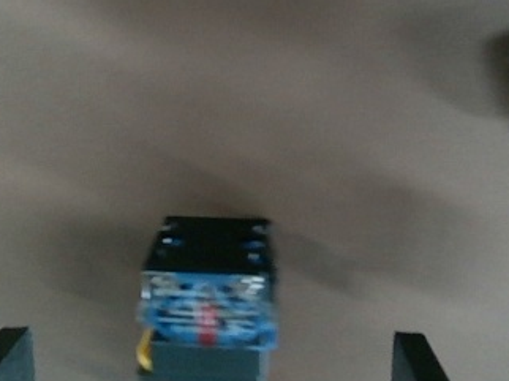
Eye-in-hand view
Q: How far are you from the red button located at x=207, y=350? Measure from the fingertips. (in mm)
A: 6
